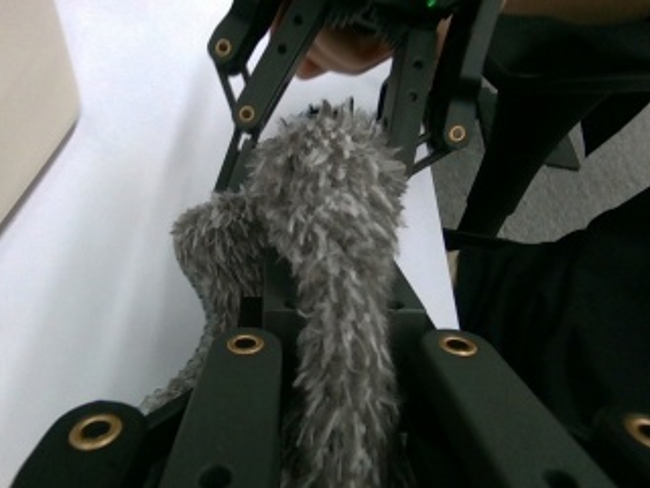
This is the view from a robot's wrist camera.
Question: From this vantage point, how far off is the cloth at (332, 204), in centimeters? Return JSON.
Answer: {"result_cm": 7}

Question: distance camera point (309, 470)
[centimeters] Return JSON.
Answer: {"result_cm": 7}

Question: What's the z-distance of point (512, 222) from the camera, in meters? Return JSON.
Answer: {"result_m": 1.26}

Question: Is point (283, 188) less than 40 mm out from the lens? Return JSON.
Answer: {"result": false}

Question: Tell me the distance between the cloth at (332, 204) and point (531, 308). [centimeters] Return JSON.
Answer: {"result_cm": 33}

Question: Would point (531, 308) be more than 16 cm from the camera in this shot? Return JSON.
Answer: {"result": true}

